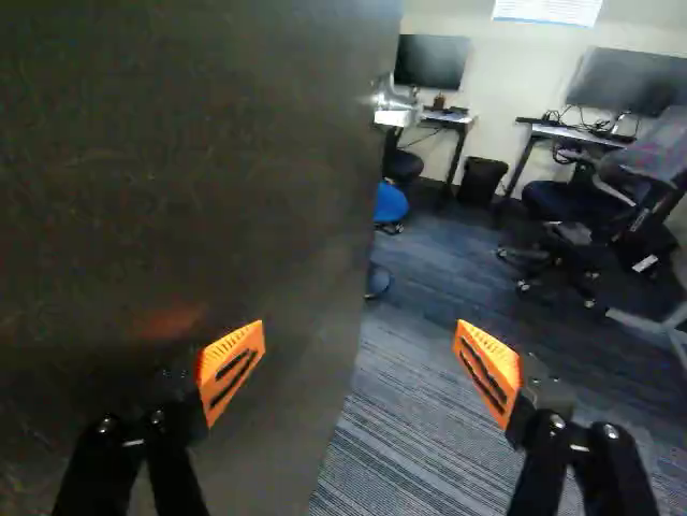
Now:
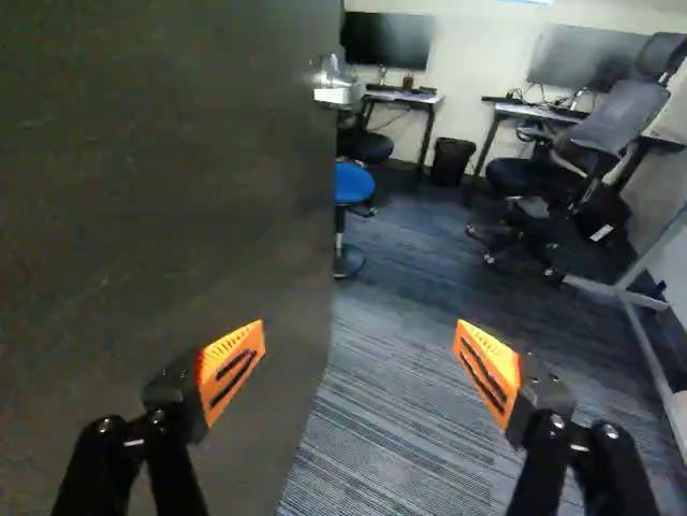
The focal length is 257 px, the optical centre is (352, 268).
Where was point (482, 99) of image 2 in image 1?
[517, 120]
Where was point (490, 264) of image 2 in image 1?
[523, 292]
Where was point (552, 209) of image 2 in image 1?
[595, 236]
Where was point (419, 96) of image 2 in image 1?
[450, 115]
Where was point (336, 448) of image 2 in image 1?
[356, 488]
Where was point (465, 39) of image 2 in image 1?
[501, 60]
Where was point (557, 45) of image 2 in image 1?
[599, 68]
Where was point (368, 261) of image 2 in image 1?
[395, 282]
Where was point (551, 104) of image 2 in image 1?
[590, 127]
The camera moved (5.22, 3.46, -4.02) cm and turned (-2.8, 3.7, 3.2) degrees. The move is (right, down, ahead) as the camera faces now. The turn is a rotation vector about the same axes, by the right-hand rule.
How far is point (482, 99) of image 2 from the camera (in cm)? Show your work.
Match in image 1: (517, 120)
Lens distortion: small
With the camera's turn undone = (517, 120) rotated by (2.8, -3.7, -3.2) degrees = (490, 100)
Parallax in x = 490 - 482 = 8 px, too small to triangulate
Depth: about 218.1 cm
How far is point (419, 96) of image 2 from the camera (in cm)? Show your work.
Match in image 1: (450, 115)
Lens distortion: small
With the camera's turn undone = (450, 115) rotated by (2.8, -3.7, -3.2) degrees = (425, 96)
Parallax in x = 425 - 419 = 6 px, too small to triangulate
Depth: about 214.2 cm
